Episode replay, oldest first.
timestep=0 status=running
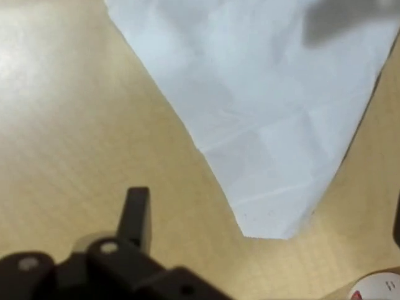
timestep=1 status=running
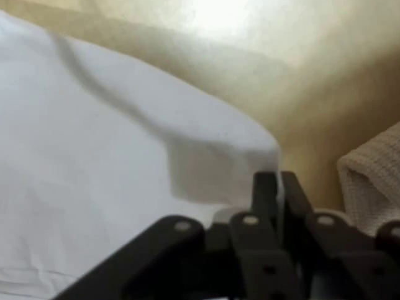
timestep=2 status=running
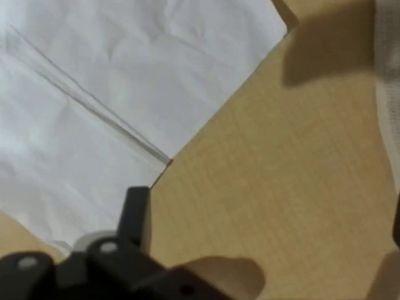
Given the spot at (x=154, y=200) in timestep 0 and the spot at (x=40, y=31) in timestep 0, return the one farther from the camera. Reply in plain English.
Probably the spot at (x=154, y=200) in timestep 0.

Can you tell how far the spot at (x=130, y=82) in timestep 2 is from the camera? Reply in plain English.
Approximately 26.8 cm.

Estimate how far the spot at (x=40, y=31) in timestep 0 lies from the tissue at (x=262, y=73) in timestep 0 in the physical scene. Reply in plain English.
My estimate is 13.3 cm.

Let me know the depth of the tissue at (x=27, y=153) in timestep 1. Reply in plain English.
Around 20.0 cm.

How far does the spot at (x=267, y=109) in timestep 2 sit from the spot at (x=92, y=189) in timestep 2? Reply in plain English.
Just about 11.9 cm.

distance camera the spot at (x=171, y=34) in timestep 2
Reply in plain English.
Close to 26.3 cm.

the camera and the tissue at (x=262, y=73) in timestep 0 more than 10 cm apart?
yes

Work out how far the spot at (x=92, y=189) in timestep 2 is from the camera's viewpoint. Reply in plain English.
Depth: 28.2 cm.

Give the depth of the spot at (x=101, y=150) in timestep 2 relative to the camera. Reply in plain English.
The spot at (x=101, y=150) in timestep 2 sits about 27.6 cm away.

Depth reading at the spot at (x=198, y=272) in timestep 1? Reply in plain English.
11.8 cm or so.

